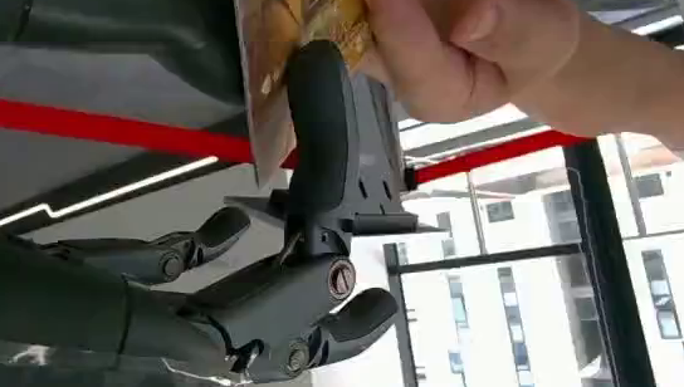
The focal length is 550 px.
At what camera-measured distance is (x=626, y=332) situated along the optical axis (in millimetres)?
2813

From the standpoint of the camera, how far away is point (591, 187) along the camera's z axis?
2.99m

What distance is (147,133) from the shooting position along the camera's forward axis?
0.93m

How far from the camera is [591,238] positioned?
2.94m

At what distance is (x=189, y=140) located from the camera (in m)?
1.00

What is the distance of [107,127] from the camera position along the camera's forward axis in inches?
34.15
